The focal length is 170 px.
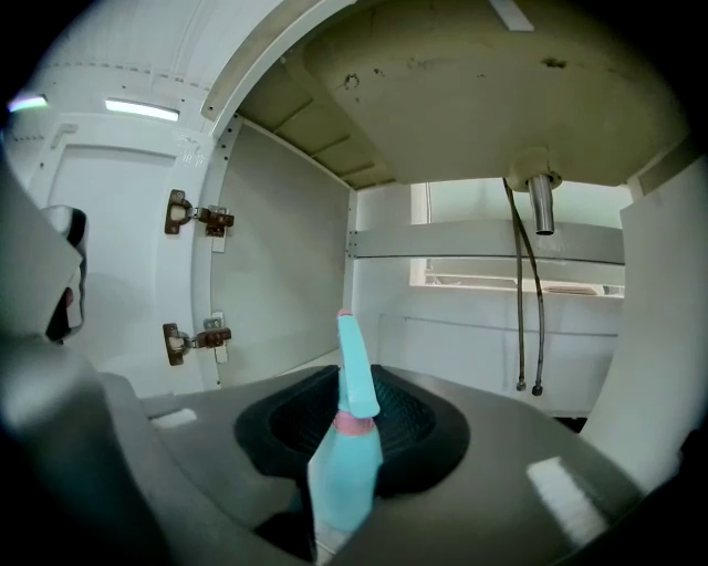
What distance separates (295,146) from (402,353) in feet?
2.071

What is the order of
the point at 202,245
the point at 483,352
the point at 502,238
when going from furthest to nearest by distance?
the point at 483,352 → the point at 502,238 → the point at 202,245

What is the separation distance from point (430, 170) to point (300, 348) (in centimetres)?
48.1

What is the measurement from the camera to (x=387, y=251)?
18.31 inches

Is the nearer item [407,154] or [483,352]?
[407,154]

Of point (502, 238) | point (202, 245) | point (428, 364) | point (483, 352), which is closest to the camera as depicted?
point (202, 245)

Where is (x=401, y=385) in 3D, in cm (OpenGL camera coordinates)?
(2.5, -5.4, -7.8)

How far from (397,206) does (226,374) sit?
0.591m

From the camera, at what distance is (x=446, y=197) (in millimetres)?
494

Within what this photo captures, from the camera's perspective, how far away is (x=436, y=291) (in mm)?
427

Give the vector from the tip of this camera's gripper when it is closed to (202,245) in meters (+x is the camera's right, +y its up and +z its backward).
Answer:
(-0.227, 0.110, -0.098)

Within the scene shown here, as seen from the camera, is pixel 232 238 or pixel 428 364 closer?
pixel 232 238

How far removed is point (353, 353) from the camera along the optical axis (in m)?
0.103

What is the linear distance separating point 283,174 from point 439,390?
421 mm

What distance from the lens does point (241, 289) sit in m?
0.267

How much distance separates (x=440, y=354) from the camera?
0.418m

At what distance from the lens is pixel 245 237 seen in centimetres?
26.4

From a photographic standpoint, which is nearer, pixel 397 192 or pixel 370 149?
pixel 370 149

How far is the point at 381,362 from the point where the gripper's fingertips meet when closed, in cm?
47.7

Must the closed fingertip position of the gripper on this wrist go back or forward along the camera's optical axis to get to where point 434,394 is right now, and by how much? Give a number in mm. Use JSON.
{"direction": "back", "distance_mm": 40}

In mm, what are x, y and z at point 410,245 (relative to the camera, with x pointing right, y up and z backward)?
(151, 98, -424)

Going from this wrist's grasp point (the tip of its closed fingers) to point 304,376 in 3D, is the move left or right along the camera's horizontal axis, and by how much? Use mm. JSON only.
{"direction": "left", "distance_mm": 23}

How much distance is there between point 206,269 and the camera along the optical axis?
21.2 centimetres

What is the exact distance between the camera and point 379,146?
0.218 m

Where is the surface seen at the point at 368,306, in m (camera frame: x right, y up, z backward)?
(0.050, -0.079, -0.543)

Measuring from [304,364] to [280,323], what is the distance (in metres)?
0.145

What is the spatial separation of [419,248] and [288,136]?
0.410 meters
